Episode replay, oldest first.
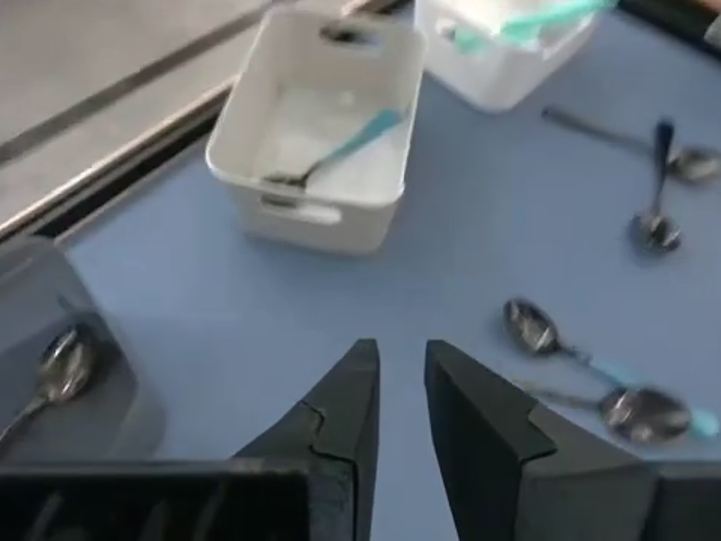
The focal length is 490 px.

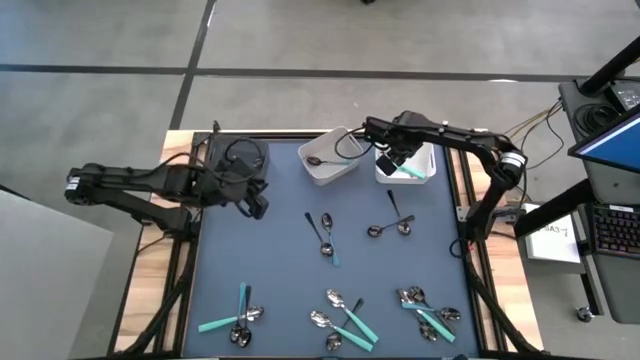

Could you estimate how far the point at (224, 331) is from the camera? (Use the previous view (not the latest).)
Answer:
~0.359m
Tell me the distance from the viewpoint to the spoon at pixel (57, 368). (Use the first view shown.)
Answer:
~0.320m
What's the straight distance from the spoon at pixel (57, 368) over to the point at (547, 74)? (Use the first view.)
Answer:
~0.506m
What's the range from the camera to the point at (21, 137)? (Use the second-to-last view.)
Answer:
~1.501m
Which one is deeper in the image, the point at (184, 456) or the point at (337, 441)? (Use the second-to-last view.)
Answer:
The point at (184, 456)
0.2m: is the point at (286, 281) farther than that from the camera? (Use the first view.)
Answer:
Yep
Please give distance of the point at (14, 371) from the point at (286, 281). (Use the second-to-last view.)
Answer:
~0.198m
